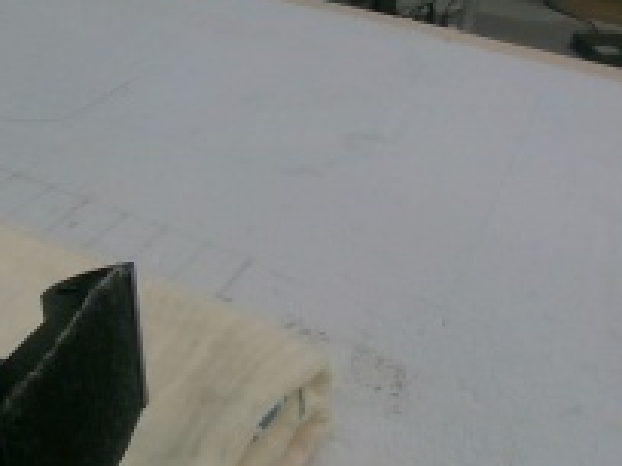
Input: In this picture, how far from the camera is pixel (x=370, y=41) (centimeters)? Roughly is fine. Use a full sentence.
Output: Looking through the camera, pixel (x=370, y=41) is about 44 cm away.
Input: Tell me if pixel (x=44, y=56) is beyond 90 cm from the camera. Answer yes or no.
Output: no
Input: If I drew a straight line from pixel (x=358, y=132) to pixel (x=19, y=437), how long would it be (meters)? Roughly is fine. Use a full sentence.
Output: Taking depth into account, pixel (x=358, y=132) and pixel (x=19, y=437) are 0.29 m apart.
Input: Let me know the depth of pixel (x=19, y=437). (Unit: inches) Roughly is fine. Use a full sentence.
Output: The z-distance from the camera to pixel (x=19, y=437) is 3 in.
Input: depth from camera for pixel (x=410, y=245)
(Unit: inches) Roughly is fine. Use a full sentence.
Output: The camera is separated from pixel (x=410, y=245) by 11 in.
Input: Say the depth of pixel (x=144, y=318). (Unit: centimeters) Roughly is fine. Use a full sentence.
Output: From the lens, pixel (x=144, y=318) is about 20 cm away.
